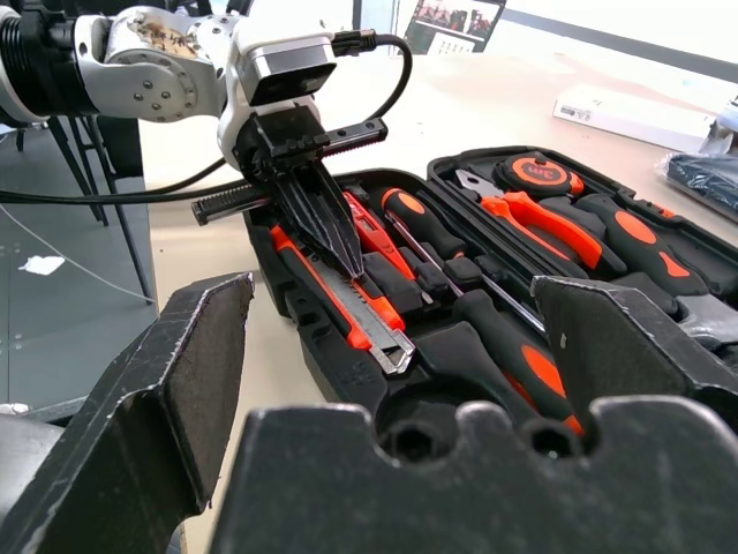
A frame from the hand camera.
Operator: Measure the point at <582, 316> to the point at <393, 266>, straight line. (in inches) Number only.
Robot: 7
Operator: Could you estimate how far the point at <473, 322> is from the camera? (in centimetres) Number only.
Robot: 24
